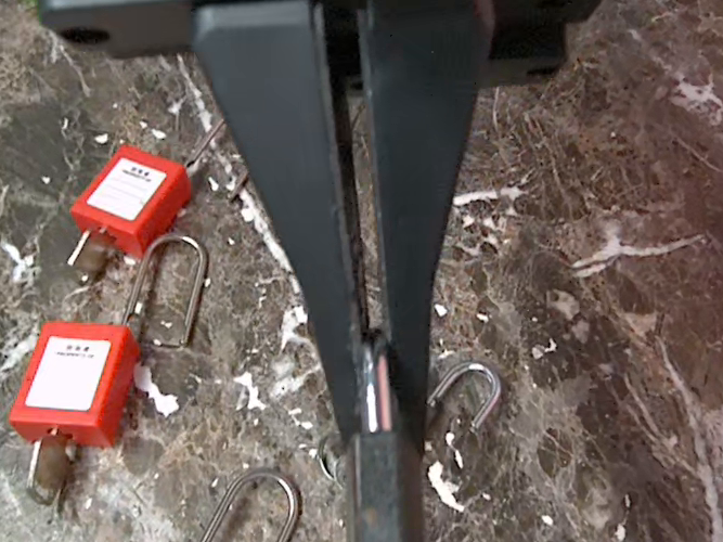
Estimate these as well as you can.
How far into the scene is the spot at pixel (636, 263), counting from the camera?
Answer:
35.7 cm.
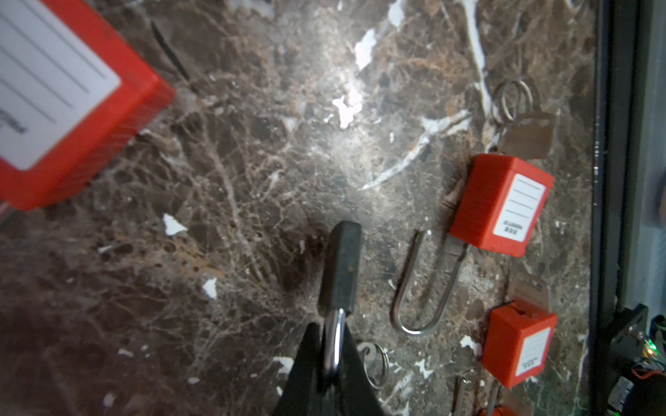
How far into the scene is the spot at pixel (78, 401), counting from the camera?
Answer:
8.7 cm.
